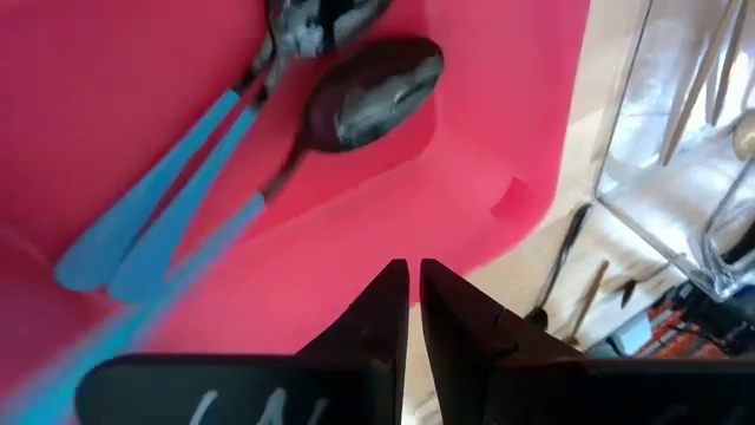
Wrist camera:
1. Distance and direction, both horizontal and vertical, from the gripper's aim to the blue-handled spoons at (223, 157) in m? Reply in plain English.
Needs 0.070 meters to the left and 0.027 meters up to point at the blue-handled spoons at (223, 157).
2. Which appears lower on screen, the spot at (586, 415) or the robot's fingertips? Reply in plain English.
The spot at (586, 415) is lower in the picture.
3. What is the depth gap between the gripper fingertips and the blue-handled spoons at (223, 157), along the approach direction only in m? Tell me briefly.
0.047 meters along the approach axis.
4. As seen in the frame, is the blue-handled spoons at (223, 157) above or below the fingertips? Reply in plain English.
The blue-handled spoons at (223, 157) appears above the fingertips in the frame.
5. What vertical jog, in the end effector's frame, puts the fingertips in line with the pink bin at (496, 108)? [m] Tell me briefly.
The gripper should go 0.044 meters up.
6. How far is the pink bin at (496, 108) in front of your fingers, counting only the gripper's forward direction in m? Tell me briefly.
That'd be 0.056 meters.
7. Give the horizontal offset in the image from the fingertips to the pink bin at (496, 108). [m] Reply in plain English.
0.034 meters to the right to line up with the pink bin at (496, 108).
